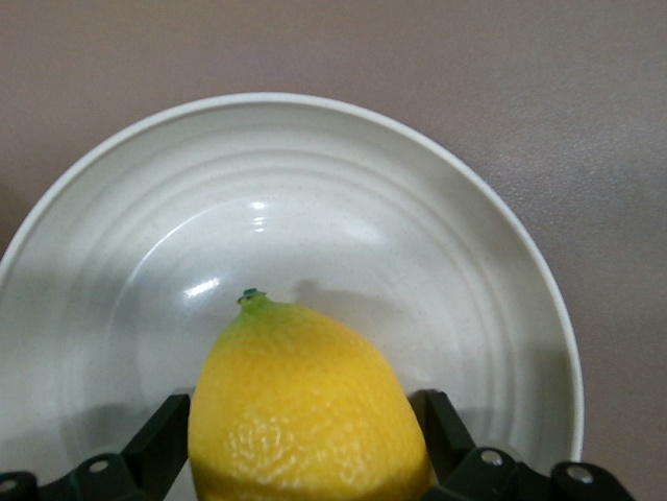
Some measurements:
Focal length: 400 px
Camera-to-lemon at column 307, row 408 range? ~9.4 centimetres.
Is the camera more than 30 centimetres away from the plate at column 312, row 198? No.
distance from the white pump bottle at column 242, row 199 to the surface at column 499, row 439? Can't see any white pump bottle.
